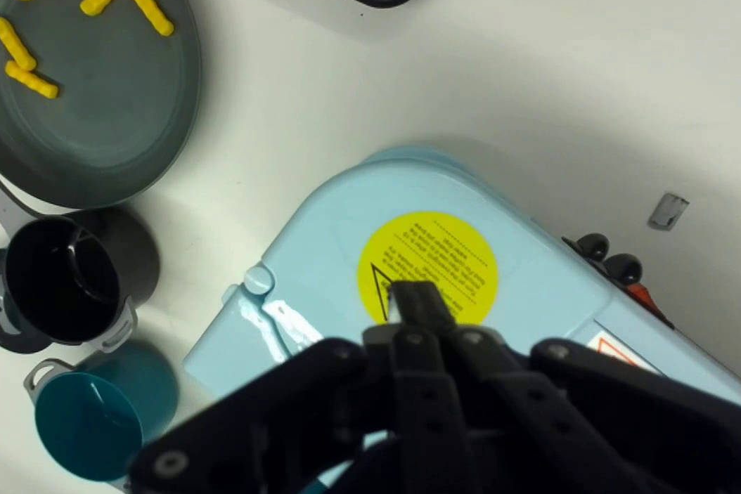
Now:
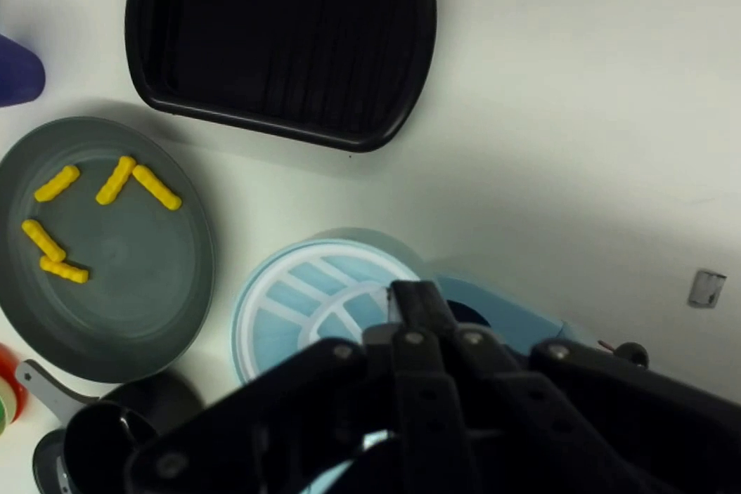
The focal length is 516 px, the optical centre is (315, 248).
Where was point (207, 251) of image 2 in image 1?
[192, 87]
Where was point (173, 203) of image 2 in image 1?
[164, 28]
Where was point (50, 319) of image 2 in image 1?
[8, 131]
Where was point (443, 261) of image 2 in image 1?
[430, 143]
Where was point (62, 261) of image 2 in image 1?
[30, 70]
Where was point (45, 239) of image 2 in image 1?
[15, 42]
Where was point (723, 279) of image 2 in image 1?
[685, 204]
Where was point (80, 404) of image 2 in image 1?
[30, 217]
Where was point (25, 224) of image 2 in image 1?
out of view
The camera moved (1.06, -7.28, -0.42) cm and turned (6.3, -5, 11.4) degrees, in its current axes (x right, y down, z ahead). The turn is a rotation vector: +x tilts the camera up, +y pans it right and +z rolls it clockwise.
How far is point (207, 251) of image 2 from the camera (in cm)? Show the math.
Match in image 1: (192, 87)
Lens distortion: small
With the camera's turn undone = (192, 87) rotated by (-6.3, 5, -11.4) degrees = (218, 171)
Shift in y = 171 - 251 = -80 px
Pixels from centre = 171 - 248 = -77 px
Depth = (focal length · move down - pixels from centre · move ahead) / shift = (516 · (-7.28) - (-77) · (-0.42)) / (-80) = (-3756.48 - 32.34) / (-80) = -3788.82 / (-80) = 47.4 cm
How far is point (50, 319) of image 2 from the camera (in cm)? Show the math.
Match in image 1: (8, 131)
Lens distortion: small
With the camera's turn undone = (8, 131) rotated by (-6.3, 5, -11.4) degrees = (59, 248)
Shift in y = 248 - 319 = -71 px
Pixels from centre = 248 - 248 = 0 px
Depth = (focal length · move down - pixels from centre · move ahead) / shift = (516 · (-7.28) - 0 · (-0.42)) / (-71) = (-3756.48 - 0) / (-71) = -3756.48 / (-71) = 52.9 cm
